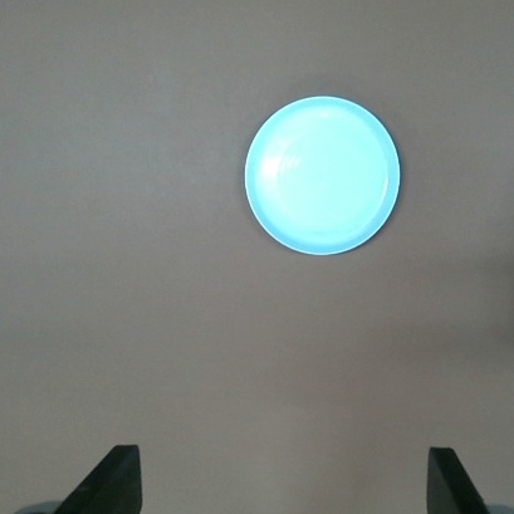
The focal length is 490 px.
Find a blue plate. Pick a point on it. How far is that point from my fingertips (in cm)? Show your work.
Where the fingertips would meet: at (283, 474), depth ≈ 16.4 cm
Blue plate: at (323, 165), depth ≈ 58.4 cm
Forward = object depth - fingertip depth = 58.4 - 16.4 = 42.0 cm
Right of the fingertips ≈ 2.1 cm
Down from the fingertips ≈ -21.2 cm
Distance = sqrt(forward^2 + right^2 + down^2) = sqrt(42.0^2 + 2.1^2 + (-21.2)^2) = 47.1 cm
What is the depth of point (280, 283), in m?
0.623
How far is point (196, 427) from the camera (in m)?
0.667
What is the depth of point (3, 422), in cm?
68.7
